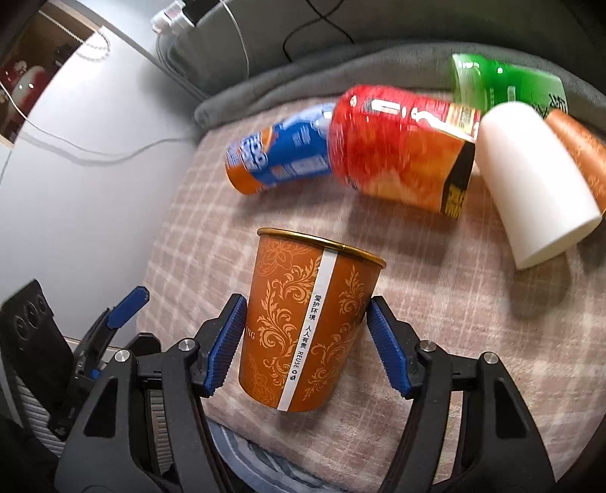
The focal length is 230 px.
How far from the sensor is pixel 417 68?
0.178 m

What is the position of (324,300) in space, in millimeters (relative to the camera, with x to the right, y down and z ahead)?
(8, 24, 90)

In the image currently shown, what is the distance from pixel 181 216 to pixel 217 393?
27.8 centimetres

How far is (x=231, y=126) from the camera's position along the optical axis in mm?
382

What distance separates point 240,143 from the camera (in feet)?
0.714

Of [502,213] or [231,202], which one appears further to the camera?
[231,202]

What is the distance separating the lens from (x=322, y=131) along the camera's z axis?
0.170m

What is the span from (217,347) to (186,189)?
380 mm

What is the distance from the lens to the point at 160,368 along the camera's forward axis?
6.1cm

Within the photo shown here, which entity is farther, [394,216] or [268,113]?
[268,113]

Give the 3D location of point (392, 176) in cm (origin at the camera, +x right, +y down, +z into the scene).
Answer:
(5.3, -3.8, 12.9)

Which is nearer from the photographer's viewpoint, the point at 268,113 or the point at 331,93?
the point at 331,93

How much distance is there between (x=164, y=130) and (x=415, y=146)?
509mm

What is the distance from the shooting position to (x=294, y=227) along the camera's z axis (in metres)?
0.226

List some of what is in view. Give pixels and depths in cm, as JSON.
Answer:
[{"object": "checked blanket", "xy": [474, 341], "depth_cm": 11.5}]

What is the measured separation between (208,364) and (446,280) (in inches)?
6.04

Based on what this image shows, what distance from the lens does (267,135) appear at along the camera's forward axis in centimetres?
19.9

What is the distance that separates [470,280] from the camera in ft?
0.433
